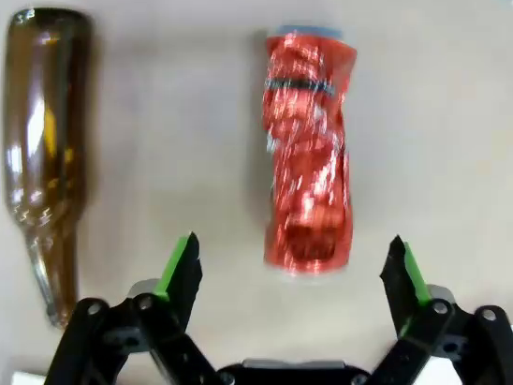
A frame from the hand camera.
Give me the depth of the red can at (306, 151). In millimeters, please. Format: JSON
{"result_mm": 171}
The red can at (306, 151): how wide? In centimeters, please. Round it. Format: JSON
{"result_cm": 4}
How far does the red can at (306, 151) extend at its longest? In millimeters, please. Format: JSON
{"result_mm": 122}
